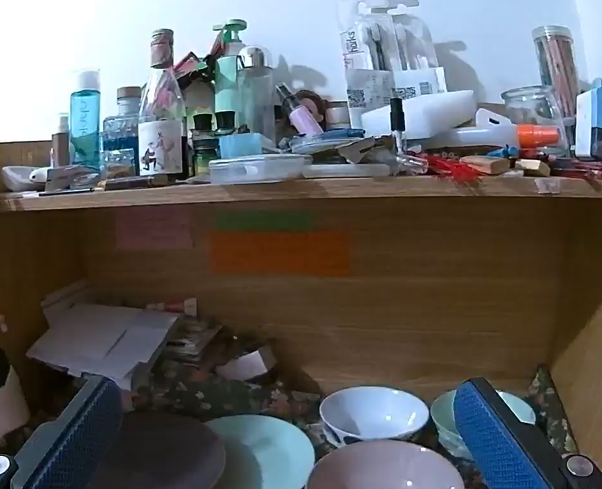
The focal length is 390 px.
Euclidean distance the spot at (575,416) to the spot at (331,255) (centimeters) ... 39
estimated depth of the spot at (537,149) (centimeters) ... 30
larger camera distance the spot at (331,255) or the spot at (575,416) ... spot at (331,255)
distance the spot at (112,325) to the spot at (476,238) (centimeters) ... 52
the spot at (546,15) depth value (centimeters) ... 41
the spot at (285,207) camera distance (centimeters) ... 54
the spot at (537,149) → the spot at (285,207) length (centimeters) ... 34
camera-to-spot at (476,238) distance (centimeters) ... 49
